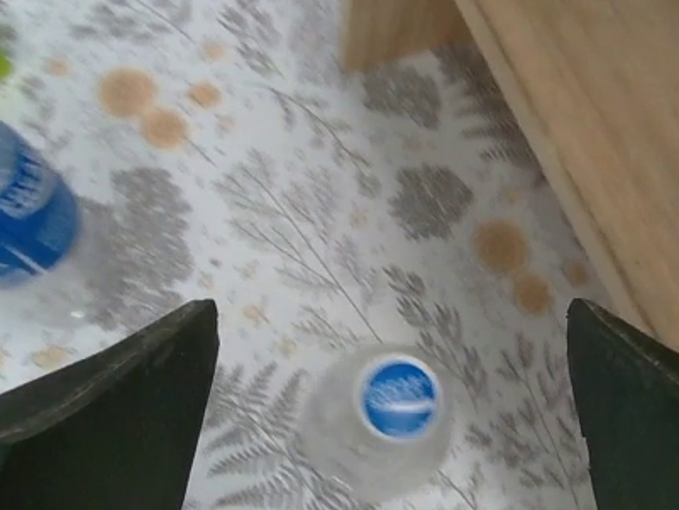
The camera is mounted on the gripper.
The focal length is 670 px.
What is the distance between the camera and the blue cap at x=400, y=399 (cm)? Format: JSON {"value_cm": 22.4}
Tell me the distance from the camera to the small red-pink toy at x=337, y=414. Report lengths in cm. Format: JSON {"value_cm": null}
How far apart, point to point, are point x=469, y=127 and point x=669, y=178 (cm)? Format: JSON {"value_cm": 25.7}
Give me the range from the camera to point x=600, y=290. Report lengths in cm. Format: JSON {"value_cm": 45.9}
